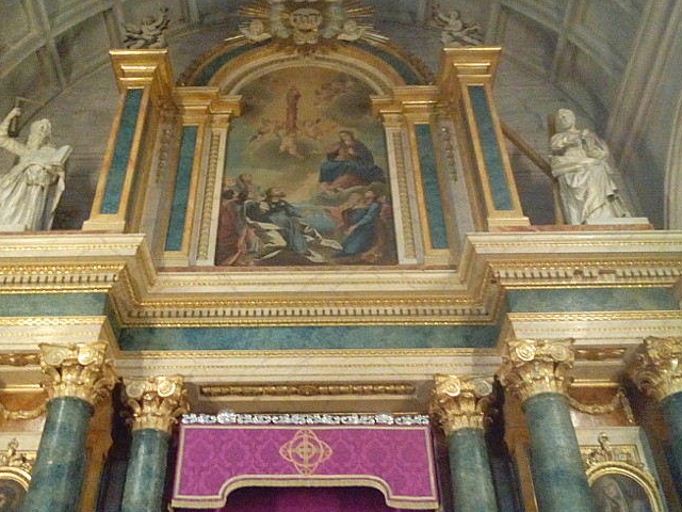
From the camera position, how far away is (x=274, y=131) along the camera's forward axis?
1018 centimetres

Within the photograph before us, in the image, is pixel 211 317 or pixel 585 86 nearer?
pixel 211 317

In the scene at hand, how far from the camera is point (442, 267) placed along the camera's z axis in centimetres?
830

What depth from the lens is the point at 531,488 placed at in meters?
7.17

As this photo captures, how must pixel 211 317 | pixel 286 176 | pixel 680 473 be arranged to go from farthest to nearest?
pixel 286 176 > pixel 211 317 > pixel 680 473

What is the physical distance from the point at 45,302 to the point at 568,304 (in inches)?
181

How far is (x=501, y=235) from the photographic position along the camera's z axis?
7474 millimetres

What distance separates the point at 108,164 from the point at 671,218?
5.97 metres

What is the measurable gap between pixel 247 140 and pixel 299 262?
2.17 m

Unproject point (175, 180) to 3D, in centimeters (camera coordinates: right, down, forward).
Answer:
(-187, -85, 936)

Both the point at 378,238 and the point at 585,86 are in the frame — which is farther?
the point at 585,86

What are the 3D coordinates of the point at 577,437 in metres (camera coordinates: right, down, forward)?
(2.01, 1.55, 7.18)

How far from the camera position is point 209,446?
23.2 feet

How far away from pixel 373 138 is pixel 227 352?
3683mm

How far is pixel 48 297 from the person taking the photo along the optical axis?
7300 mm

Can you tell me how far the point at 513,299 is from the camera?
7.34 m

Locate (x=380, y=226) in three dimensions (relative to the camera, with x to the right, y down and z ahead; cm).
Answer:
(43, -32, 904)

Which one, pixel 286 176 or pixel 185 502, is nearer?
pixel 185 502

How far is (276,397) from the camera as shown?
7.61 metres

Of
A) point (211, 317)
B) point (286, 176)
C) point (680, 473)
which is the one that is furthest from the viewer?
point (286, 176)

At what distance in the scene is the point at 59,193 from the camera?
873 cm

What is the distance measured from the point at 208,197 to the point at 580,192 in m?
3.98

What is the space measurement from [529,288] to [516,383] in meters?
0.94
